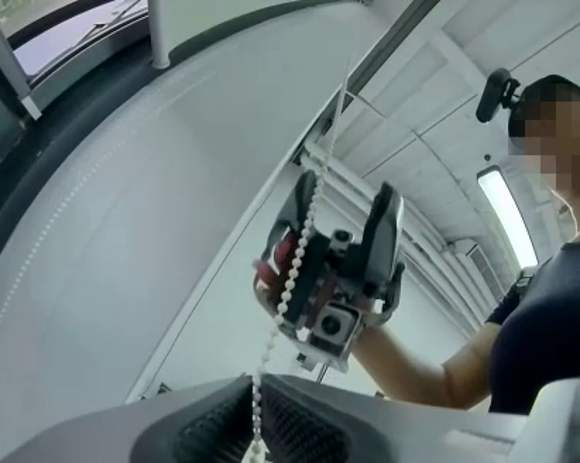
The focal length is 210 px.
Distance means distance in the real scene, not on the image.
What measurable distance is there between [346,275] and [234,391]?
13.9 centimetres

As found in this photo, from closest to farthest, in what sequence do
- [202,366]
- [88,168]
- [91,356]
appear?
[91,356], [88,168], [202,366]

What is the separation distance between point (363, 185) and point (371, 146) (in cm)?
38.6

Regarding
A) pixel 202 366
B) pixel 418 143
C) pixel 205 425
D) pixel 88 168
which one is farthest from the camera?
pixel 418 143

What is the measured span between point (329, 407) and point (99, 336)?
0.728 feet

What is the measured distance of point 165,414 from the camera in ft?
0.164

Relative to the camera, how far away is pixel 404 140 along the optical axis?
173.2 centimetres

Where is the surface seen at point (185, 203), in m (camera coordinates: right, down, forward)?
(-0.113, -0.033, 0.219)

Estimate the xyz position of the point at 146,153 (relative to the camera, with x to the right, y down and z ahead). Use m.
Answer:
(-0.166, -0.101, 0.219)

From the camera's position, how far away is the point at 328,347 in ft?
0.558

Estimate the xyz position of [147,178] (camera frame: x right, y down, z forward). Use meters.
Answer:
(-0.157, -0.066, 0.211)

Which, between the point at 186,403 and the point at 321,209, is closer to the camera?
the point at 186,403

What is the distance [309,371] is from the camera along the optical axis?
165.9 centimetres

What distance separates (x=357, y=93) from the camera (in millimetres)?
1440

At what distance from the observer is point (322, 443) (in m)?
0.053

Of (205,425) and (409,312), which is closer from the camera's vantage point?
(205,425)

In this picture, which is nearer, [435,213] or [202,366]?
[202,366]

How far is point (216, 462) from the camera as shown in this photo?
51mm

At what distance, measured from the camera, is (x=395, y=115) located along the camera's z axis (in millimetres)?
1597

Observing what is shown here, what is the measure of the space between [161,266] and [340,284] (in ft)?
0.588

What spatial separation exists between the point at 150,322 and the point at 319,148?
187.0 cm

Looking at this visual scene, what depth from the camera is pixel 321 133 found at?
1.854m

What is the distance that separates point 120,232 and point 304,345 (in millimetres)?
222
